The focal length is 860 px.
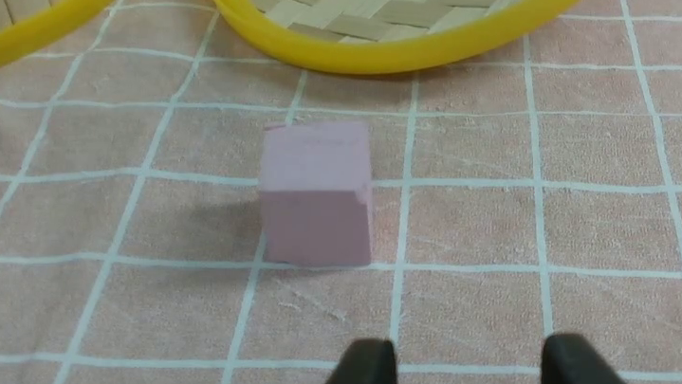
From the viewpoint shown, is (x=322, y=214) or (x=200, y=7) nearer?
(x=322, y=214)

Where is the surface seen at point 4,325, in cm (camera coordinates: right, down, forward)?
(-10.6, 4.2, 28.7)

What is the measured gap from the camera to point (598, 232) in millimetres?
289

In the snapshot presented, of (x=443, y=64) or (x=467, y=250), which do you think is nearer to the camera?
(x=467, y=250)

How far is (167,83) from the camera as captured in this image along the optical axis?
1.226 feet

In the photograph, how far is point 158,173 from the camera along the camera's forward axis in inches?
13.07

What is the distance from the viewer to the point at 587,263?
280 mm

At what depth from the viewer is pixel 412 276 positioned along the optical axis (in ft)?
0.930

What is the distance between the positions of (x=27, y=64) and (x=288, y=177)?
0.579 feet

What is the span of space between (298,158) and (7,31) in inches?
7.10

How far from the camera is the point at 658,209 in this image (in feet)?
0.969

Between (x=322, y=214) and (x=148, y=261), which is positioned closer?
(x=322, y=214)

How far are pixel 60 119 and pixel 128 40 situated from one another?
0.058 m

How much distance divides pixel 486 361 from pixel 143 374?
103 mm

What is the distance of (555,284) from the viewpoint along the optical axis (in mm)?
275

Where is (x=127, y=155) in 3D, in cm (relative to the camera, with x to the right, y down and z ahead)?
(-8.1, -1.4, 34.1)

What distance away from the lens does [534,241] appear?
0.289 m

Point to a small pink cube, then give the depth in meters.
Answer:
(316, 195), 0.269 meters
